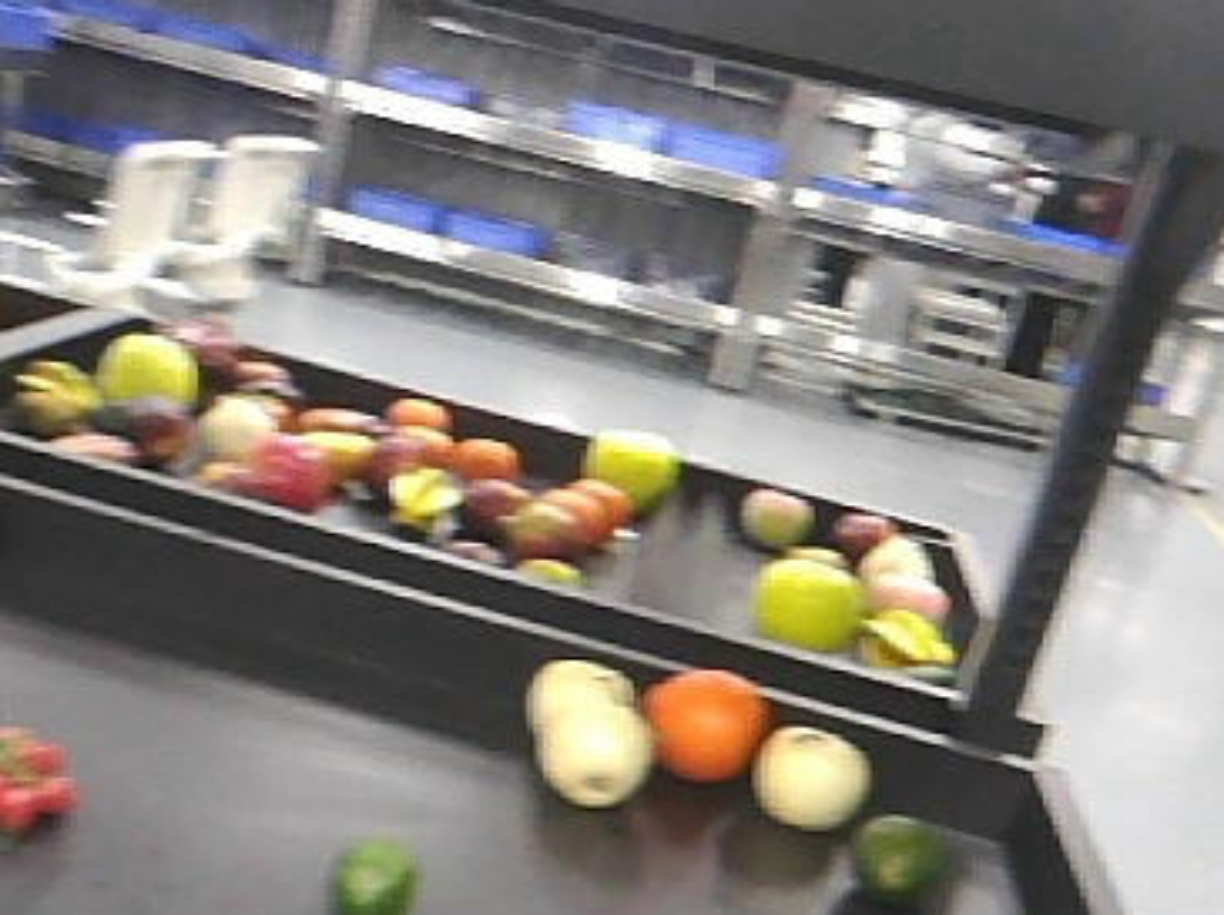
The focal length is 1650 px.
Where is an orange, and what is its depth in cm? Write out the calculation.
Position in the image: (705, 712)
Edges: (694, 668), (725, 778)
Apparent size = sqrt((725 - 694)^2 + (778 - 668)^2) = 114 px
Actual size: about 9.1 cm
Distance = focal length * actual size / apparent size = 1650 * 9.1 / 114 = 131.7 cm
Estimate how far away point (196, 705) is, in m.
1.269
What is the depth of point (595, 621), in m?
1.497
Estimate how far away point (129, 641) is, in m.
1.362
